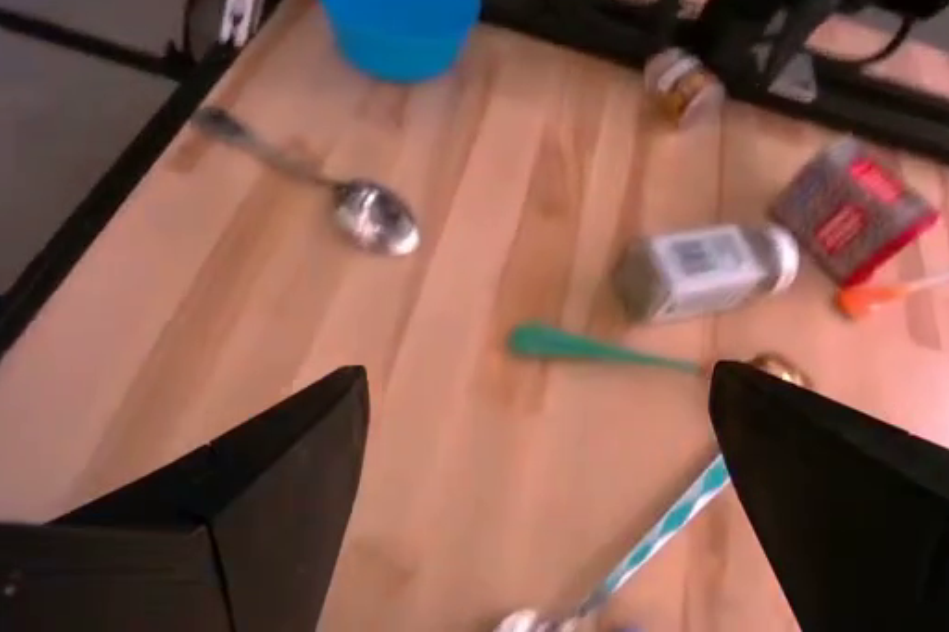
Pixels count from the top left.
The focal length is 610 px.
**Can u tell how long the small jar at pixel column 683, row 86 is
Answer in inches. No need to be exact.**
2

